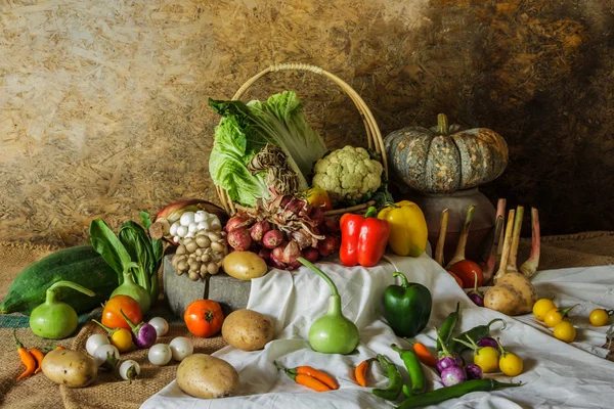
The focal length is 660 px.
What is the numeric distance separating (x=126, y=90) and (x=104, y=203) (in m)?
0.81

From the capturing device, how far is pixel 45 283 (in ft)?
11.0

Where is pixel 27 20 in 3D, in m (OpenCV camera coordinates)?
(-1.80, -1.18, 4.24)

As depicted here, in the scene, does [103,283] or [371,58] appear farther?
[371,58]

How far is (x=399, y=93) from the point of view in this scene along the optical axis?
461 centimetres

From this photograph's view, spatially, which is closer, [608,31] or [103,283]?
[103,283]

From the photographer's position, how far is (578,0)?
450cm

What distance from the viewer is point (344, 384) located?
8.27 feet

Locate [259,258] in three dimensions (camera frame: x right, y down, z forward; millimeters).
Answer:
(-222, 251, 3072)

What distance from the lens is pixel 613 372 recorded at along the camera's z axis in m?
2.62

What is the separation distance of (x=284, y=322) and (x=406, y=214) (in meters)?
0.86

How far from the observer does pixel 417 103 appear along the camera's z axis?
15.2ft

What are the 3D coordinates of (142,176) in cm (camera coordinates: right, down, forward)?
(-114, -20, 457)

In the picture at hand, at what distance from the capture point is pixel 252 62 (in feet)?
14.6

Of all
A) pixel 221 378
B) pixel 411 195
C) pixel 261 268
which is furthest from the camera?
pixel 411 195

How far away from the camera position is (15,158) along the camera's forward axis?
175 inches

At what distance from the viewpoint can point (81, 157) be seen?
14.7 feet

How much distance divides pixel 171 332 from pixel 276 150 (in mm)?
1038

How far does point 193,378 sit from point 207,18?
8.87 ft

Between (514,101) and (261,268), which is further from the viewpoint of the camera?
(514,101)

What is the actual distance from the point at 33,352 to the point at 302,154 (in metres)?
1.89

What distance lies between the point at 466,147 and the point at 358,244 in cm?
109

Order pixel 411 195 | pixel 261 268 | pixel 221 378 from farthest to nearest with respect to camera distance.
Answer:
pixel 411 195, pixel 261 268, pixel 221 378
